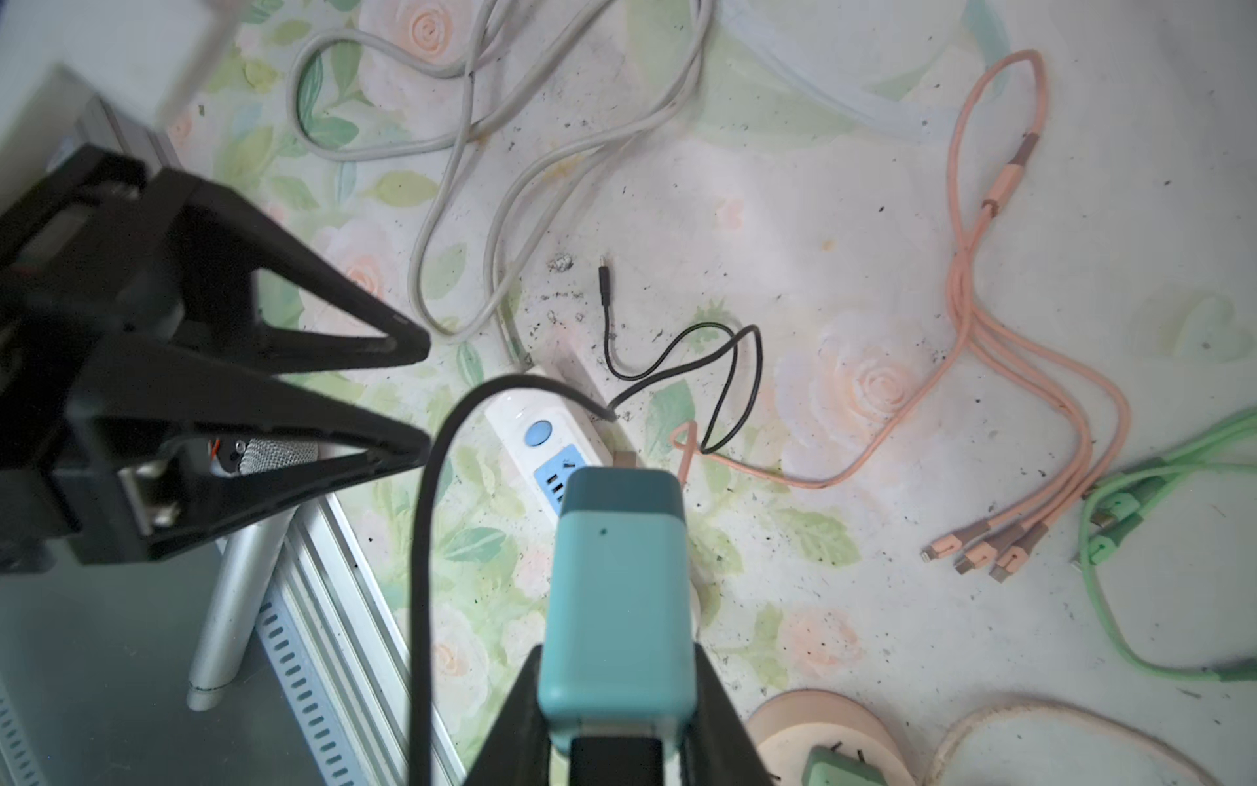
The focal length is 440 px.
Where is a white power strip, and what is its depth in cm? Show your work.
Location: (547, 435)
Edge pixels: (516, 465), (588, 421)
Span in the image = √((588 − 516)² + (465 − 421)²) = 84 px
Real span ≈ 5.4 cm
Distance = focal length × real span ÷ span in the image = 440 × 5.4 ÷ 84 = 28.3 cm
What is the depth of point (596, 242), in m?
0.295
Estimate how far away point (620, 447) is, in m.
0.299
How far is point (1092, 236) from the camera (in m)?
0.238
